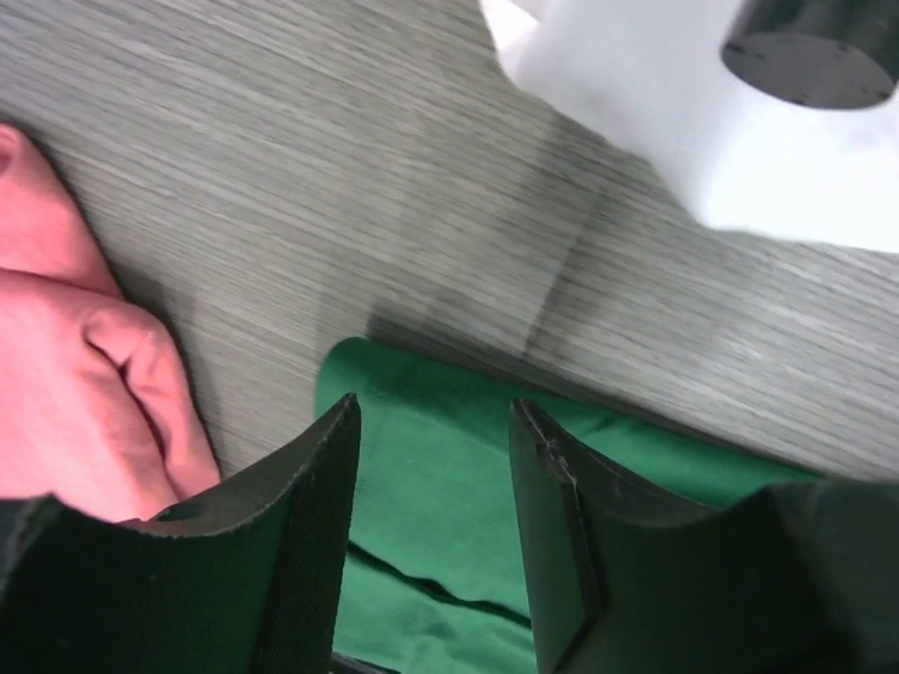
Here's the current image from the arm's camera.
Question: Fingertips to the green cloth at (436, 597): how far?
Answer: The distance from the fingertips to the green cloth at (436, 597) is 142 mm.

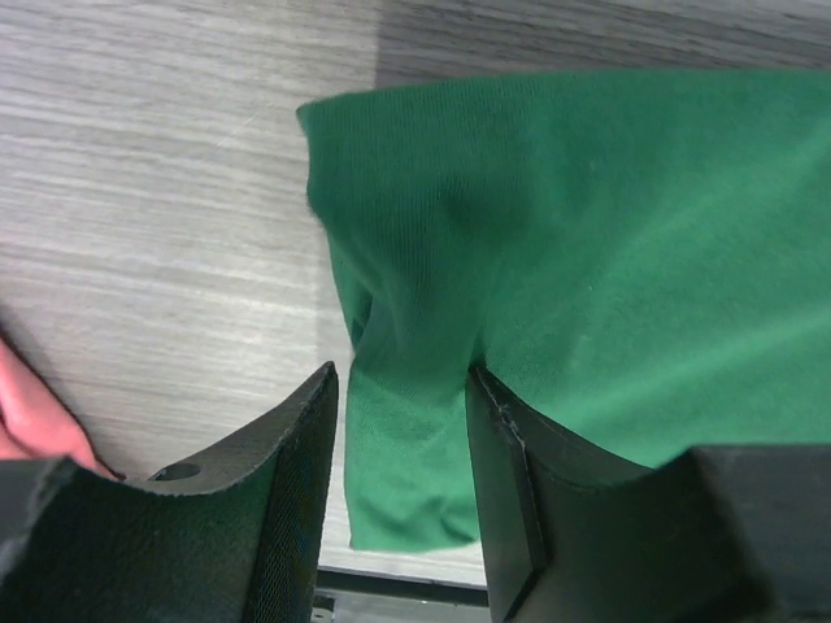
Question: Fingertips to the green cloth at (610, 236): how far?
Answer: The distance from the fingertips to the green cloth at (610, 236) is 69 mm.

